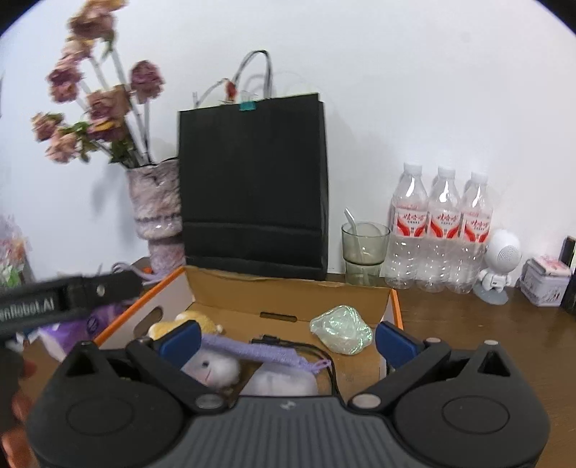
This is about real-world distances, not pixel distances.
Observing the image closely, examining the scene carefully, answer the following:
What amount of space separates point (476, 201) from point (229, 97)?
463 mm

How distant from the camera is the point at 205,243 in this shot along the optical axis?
1.522 ft

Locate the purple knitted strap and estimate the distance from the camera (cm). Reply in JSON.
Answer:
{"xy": [252, 349], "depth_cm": 25.2}

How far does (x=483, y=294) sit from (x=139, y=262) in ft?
2.62

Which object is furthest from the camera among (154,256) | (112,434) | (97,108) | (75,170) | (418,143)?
(75,170)

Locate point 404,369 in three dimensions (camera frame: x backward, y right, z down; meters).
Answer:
(-0.069, 0.034, 0.032)

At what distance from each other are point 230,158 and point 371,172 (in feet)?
0.81

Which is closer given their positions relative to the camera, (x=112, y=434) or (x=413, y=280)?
(x=112, y=434)

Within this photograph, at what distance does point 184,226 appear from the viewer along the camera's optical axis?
1.501ft

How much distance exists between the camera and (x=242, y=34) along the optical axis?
1.263ft

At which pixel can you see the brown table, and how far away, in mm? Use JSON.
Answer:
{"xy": [468, 324], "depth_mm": 360}

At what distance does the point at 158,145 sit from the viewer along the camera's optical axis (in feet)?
1.76

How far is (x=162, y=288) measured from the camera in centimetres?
36.9

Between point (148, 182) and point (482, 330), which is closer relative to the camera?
point (482, 330)

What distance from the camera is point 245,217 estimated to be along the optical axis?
42.8 cm

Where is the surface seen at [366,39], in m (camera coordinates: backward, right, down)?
(-0.341, 0.136, -0.392)

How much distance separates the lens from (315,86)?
0.41 meters

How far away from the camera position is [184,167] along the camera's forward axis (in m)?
0.42

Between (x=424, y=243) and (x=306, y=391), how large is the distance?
1.081ft
